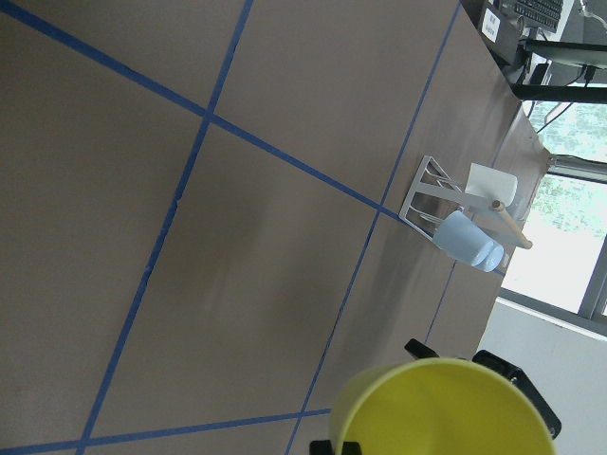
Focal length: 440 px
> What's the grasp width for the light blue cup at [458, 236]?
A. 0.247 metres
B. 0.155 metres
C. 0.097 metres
C
